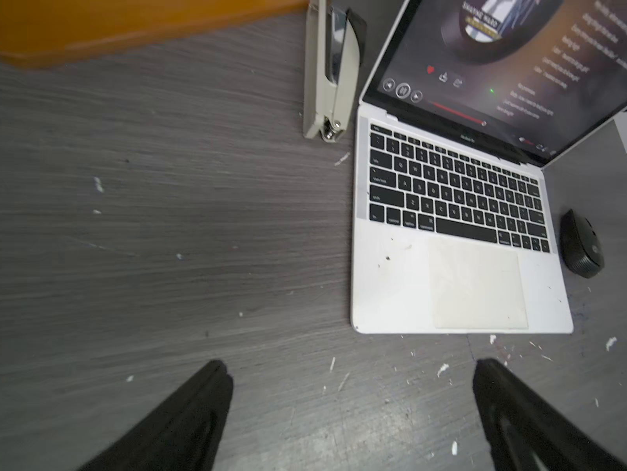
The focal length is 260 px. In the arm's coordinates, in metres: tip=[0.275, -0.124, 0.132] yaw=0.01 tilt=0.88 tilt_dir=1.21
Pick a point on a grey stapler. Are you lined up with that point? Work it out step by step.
Grey stapler: at (336, 28)
Where the gripper would land if it went straight down: (284, 349)
Gap right in the picture ≈ 0.020 m
Gap up in the picture ≈ 0.265 m
Picture right, in the arm's axes = (cos(yaw), sin(yaw)) = (cos(0.01), sin(0.01)) = (1.000, 0.010)
Picture up, in the arm's axes = (-sin(yaw), cos(yaw)) = (-0.010, 1.000)
Move = gap right * picture right + gap up * picture up = 0.020 * (1.000, 0.010) + 0.265 * (-0.010, 1.000) = (0.017, 0.265) m
Target = tip + move = (0.275, -0.124) + (0.017, 0.265) = (0.292, 0.141) m
Distance to move = sqrt(0.017^2 + 0.265^2) = 0.266 m
Lined up (within 0.02 m)? 0.266 >= 0.02, so no
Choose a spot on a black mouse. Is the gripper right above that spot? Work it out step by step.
Black mouse: at (579, 241)
Where the gripper would land if it went straight down: (284, 349)
Gap right in the picture ≈ 0.386 m
Gap up in the picture ≈ 0.115 m
Picture right, in the arm's axes = (cos(yaw), sin(yaw)) = (cos(0.01), sin(0.01)) = (1.000, 0.010)
Picture up, in the arm's axes = (-sin(yaw), cos(yaw)) = (-0.010, 1.000)
Move = gap right * picture right + gap up * picture up = 0.386 * (1.000, 0.010) + 0.115 * (-0.010, 1.000) = (0.385, 0.119) m
Target = tip + move = (0.275, -0.124) + (0.385, 0.119) = (0.660, -0.005) m
Distance to move = sqrt(0.385^2 + 0.119^2) = 0.403 m
Lined up (within 0.02 m)? 0.403 >= 0.02, so no
